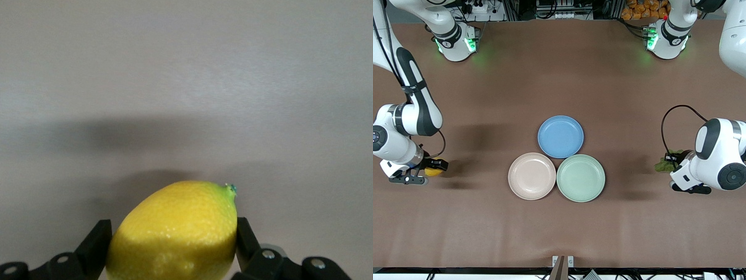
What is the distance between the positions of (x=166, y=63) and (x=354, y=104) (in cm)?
17.1

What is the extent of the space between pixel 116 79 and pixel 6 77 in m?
0.095

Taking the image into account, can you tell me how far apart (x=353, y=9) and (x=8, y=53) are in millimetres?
296

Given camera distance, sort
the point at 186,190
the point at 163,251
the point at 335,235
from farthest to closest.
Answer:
the point at 335,235 → the point at 186,190 → the point at 163,251

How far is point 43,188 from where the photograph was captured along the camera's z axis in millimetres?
221

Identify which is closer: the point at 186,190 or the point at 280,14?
the point at 186,190

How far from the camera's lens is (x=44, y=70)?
0.205 meters

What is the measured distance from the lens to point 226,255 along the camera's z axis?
0.411ft

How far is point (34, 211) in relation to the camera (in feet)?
0.734

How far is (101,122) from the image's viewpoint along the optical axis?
0.212 m

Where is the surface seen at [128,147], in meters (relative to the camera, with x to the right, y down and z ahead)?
(-0.052, 0.007, 0.215)

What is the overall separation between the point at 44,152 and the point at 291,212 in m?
0.234

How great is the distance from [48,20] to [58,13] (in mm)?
10

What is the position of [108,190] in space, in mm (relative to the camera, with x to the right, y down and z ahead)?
(-72, 46, 222)

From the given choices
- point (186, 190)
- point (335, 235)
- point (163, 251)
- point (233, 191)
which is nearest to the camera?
point (163, 251)

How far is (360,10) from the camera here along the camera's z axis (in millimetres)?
199

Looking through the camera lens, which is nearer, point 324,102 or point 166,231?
point 166,231

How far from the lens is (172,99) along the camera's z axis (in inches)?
8.24

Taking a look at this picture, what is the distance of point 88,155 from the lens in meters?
0.216

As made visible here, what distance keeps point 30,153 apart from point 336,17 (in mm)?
294

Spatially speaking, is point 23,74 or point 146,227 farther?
point 23,74

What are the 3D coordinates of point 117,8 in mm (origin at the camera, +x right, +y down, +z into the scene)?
(-57, -110, 198)

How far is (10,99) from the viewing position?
8.22 inches
